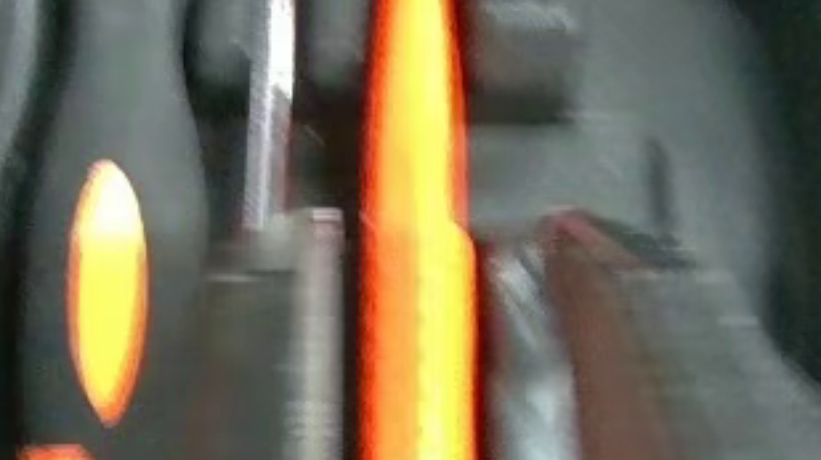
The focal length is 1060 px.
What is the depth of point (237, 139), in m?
0.14
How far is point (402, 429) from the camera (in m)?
0.13
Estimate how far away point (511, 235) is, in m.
0.14
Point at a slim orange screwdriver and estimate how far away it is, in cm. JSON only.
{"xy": [418, 248], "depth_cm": 13.5}
